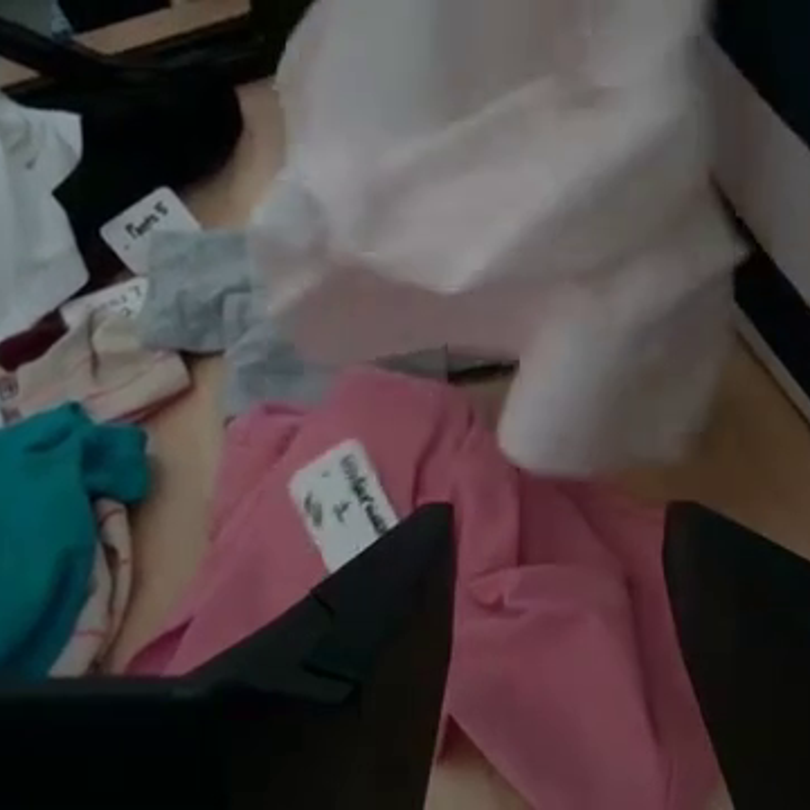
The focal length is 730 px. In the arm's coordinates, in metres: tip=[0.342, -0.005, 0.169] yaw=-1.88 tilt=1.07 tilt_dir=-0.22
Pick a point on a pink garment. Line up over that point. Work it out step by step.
Pink garment: at (570, 705)
Going straight down, the gripper lands at: (597, 773)
Error right in the picture: about -0.006 m
Error up in the picture: about 0.019 m
Picture right, in the arm's axes = (cos(yaw), sin(yaw)) = (cos(-1.88), sin(-1.88)) = (-0.304, -0.953)
Picture up, in the arm's axes = (-sin(yaw), cos(yaw)) = (0.953, -0.304)
Move = error right * picture right + error up * picture up = -0.006 * (-0.304, -0.953) + 0.019 * (0.953, -0.304) = (0.020, 0.000) m
Goal = tip + move = (0.342, -0.005) + (0.020, 0.000) = (0.362, -0.005) m
Distance to move = sqrt(0.020^2 + 0.000^2) = 0.02000 m
Lined up before the move (within 0.02 m)? 0.02000 >= 0.02, so no
